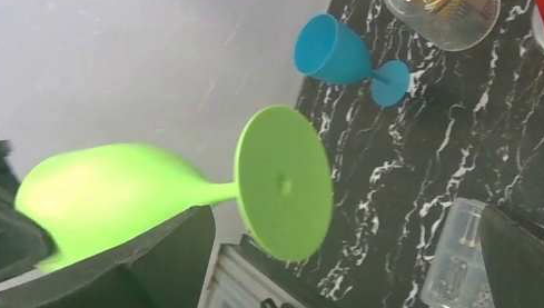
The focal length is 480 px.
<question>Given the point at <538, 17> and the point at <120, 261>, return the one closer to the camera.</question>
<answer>the point at <120, 261></answer>
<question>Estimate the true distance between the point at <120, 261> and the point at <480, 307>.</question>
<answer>50.0 cm</answer>
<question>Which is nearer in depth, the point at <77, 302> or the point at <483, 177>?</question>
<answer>the point at <77, 302></answer>
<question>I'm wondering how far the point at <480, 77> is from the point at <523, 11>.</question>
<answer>9.9 cm</answer>
